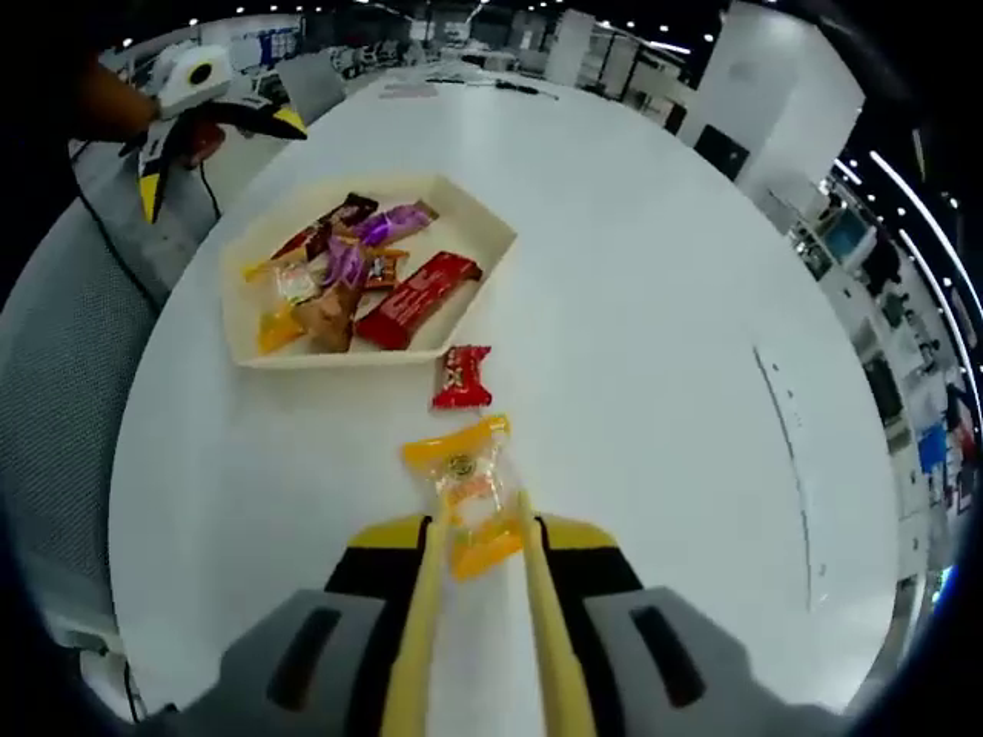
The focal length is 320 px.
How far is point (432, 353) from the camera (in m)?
0.151
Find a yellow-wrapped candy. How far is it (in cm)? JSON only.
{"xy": [469, 472], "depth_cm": 15.6}
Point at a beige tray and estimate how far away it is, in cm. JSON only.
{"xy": [469, 231], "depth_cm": 23.2}
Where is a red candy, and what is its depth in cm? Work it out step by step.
Location: (463, 392)
Edges: (461, 347), (461, 407)
Apparent size = 407 − 347 = 60 px
Real size ≈ 3.4 cm
Depth = focal length × real size / apparent size = 320 × 3.4 / 60 = 18.1 cm
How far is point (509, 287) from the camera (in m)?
0.228
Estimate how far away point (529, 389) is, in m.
0.189
